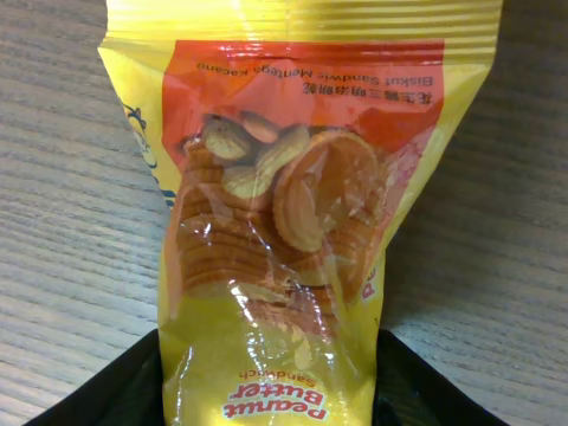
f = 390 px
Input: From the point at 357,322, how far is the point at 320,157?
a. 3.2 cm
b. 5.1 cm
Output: a. 3.2 cm
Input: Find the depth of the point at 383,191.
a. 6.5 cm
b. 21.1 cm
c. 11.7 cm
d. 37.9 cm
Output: a. 6.5 cm
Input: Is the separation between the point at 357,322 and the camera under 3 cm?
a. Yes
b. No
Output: b. No
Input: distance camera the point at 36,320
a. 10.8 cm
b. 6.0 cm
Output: a. 10.8 cm
